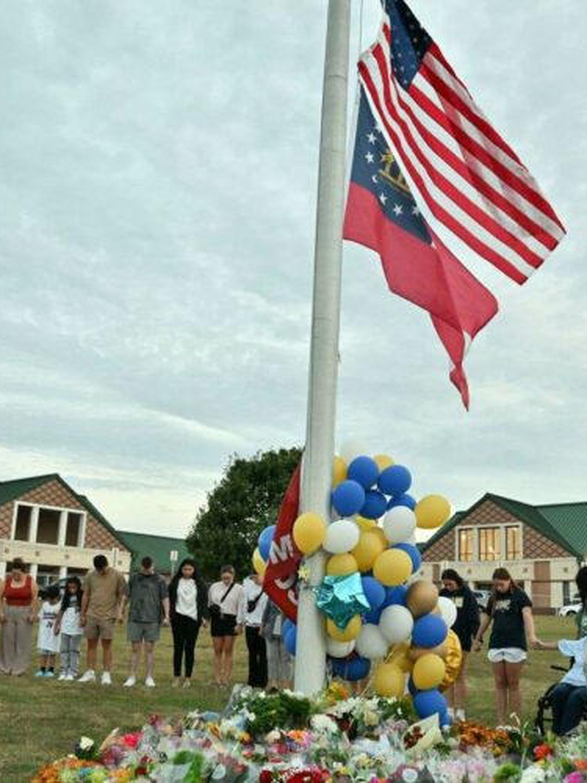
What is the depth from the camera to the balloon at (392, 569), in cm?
609.4
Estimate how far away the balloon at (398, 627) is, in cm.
603.1
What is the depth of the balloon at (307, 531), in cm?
579.3
